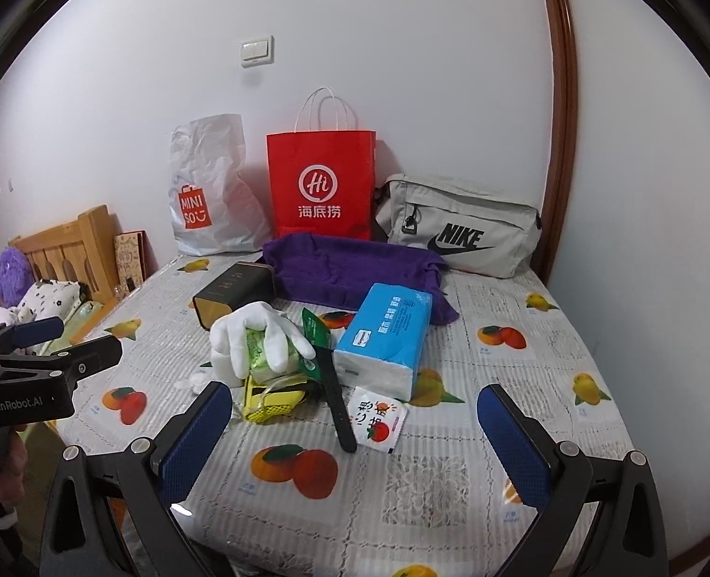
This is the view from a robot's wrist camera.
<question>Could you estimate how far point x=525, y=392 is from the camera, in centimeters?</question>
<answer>about 30.5 cm</answer>
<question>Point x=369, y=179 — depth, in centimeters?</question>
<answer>about 59.0 cm</answer>
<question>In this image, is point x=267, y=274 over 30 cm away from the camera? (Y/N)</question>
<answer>Y</answer>
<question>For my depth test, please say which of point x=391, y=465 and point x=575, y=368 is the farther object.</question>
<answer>point x=575, y=368</answer>
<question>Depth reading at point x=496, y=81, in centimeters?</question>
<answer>about 53.3 cm</answer>
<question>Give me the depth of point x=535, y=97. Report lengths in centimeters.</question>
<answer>about 53.0 cm</answer>
